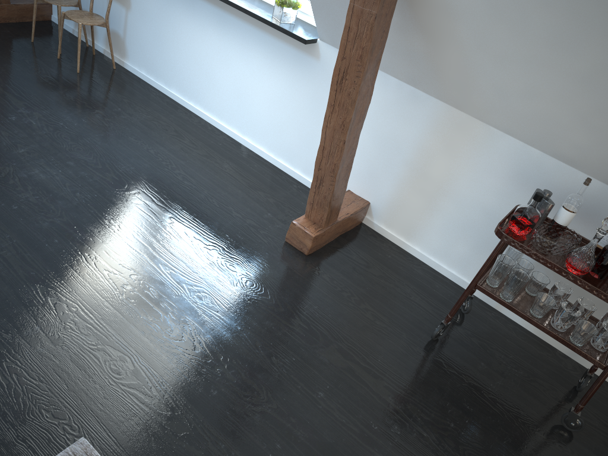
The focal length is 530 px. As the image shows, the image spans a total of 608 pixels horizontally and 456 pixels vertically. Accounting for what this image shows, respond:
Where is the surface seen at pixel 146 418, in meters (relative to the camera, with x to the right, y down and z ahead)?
(-0.60, 0.73, 2.01)

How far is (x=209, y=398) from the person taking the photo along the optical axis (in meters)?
2.15

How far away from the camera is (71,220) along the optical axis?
2782 millimetres

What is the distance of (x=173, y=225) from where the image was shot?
2964mm

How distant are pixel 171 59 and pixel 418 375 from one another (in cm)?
299

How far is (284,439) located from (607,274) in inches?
60.7

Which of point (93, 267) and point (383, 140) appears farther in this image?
point (383, 140)

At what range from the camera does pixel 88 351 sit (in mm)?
2176

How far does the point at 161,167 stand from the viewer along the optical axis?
11.2 feet

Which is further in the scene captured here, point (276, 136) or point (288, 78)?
point (276, 136)

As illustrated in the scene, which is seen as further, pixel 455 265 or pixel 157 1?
pixel 157 1

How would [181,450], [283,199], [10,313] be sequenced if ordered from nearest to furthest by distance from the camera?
[181,450] < [10,313] < [283,199]

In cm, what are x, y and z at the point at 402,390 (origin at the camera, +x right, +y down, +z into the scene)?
(46, 75, 244)

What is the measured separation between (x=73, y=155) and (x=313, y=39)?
64.4 inches

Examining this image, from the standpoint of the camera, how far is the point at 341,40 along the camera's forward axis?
2374 millimetres

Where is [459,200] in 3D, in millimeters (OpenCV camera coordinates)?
(895, -159, 3037)

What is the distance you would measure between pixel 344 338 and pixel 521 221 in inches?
39.4

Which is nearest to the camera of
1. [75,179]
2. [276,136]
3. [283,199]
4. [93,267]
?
[93,267]

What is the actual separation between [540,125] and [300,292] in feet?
4.73

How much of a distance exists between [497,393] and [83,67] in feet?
12.6

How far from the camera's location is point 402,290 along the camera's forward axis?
9.94ft

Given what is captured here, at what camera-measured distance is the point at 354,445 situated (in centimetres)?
215

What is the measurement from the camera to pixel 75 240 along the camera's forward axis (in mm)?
2674
